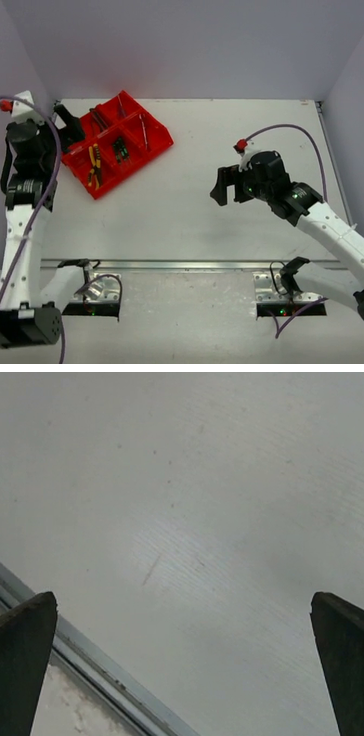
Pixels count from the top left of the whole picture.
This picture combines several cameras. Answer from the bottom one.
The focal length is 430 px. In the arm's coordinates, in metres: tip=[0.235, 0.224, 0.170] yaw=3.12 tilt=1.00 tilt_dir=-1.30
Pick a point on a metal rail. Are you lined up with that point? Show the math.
Metal rail: at (106, 675)
Spot straight below the gripper: (287, 590)
Offset right in the image ≈ -0.159 m
Offset up in the image ≈ -0.074 m
Image right, in the arm's axes = (cos(yaw), sin(yaw)) = (cos(3.12), sin(3.12)) = (-1.000, 0.022)
Image up, in the arm's axes = (-sin(yaw), cos(yaw)) = (-0.022, -1.000)
Move = offset right × image right + offset up × image up = -0.159 × (-1.000, 0.022) + (-0.074) × (-0.022, -1.000) = (0.161, 0.071) m
New position = tip + move = (0.235, 0.224) + (0.161, 0.071) = (0.396, 0.295) m
Distance to move = √(0.161² + 0.071²) = 0.176 m
Lined up (within 0.02 m)? 0.176 ≥ 0.02, so no
